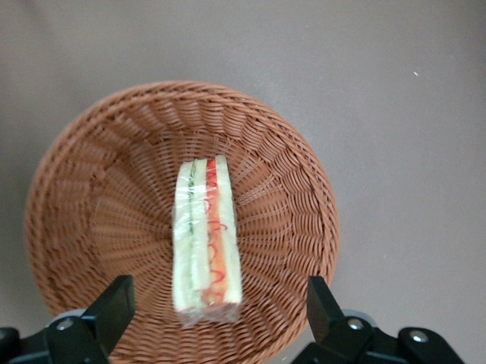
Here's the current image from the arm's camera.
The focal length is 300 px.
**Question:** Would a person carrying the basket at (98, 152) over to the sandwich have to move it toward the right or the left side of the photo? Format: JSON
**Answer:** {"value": "right"}

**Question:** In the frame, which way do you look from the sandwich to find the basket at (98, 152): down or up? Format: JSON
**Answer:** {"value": "up"}

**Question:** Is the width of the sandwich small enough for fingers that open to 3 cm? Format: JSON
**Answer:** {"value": false}

